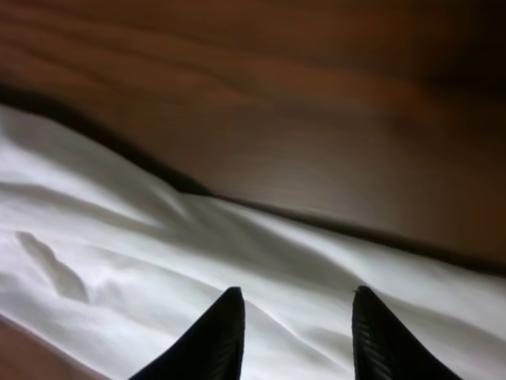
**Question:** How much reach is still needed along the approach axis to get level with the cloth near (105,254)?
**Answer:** About 11.5 centimeters, forward only.

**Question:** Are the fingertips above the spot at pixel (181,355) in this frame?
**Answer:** Yes.

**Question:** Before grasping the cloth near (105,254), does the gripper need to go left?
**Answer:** yes

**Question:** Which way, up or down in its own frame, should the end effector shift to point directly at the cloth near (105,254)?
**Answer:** It's down in the gripper's frame.

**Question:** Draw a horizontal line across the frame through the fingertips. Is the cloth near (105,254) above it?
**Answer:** Yes.

